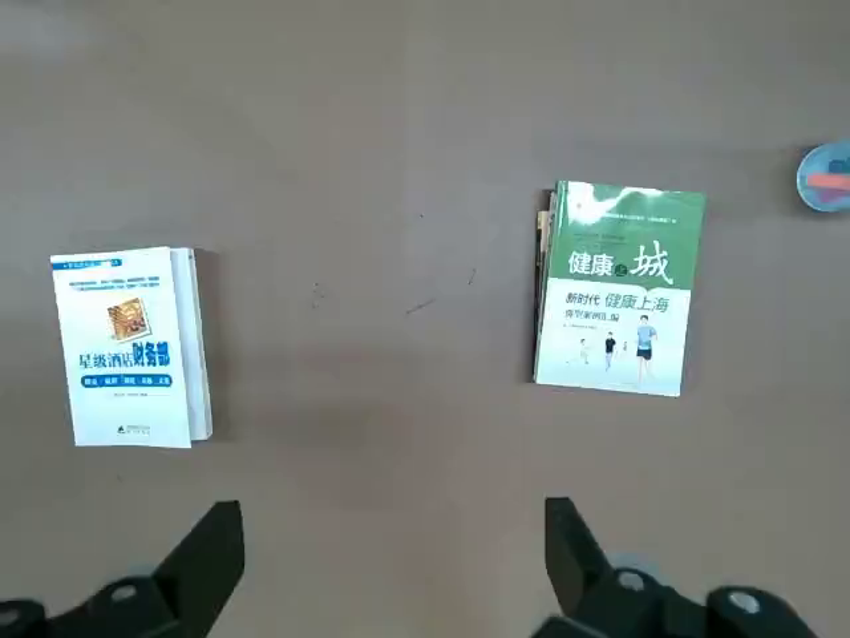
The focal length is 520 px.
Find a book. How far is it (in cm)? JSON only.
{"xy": [618, 249], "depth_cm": 59.6}
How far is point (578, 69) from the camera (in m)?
0.62
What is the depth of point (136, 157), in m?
0.63
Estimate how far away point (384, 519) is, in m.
0.67
